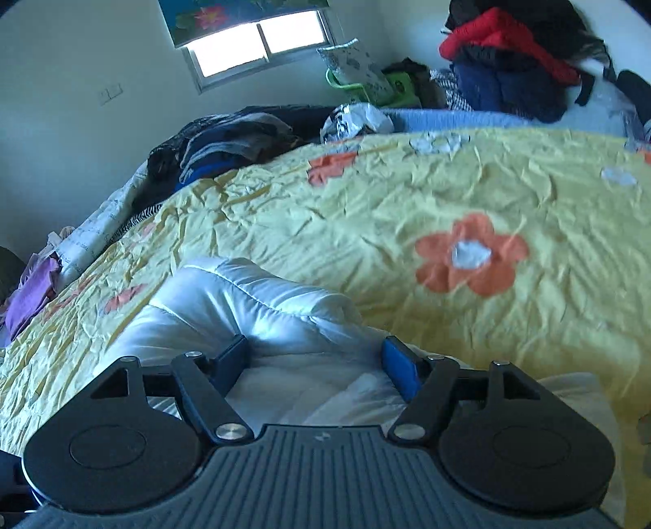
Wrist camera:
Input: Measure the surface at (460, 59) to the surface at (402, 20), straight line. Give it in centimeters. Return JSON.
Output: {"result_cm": 130.5}
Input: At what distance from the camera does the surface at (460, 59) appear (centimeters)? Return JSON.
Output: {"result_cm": 105.5}
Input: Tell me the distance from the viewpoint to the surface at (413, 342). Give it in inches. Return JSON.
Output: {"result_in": 6.9}
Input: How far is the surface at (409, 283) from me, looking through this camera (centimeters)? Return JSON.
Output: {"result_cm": 21.7}
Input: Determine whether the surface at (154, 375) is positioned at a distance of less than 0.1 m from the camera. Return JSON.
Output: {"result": true}
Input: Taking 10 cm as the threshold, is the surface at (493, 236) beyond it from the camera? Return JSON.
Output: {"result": true}
